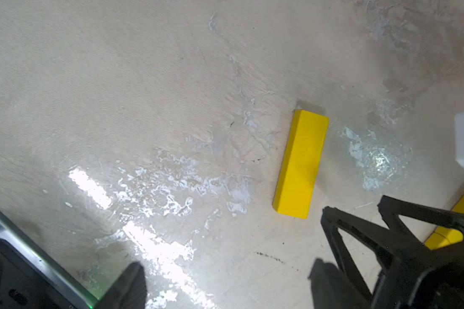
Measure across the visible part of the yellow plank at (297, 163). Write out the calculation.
Physical size ~ 3.4 cm
Opposite edges: (282, 160), (318, 168)
Apparent size = sqrt((318 - 282)**2 + (168 - 160)**2) = 37 px
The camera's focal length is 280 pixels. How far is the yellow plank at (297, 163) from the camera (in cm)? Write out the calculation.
Depth = focal length * physical size / apparent size = 280 * 3.4 / 37 = 25.7 cm
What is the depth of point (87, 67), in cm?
23.1
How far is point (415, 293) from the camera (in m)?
0.134
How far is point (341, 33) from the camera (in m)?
0.278
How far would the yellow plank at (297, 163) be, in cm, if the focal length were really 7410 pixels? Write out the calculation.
Depth = focal length * physical size / apparent size = 7410 * 3.4 / 37 = 680.9 cm
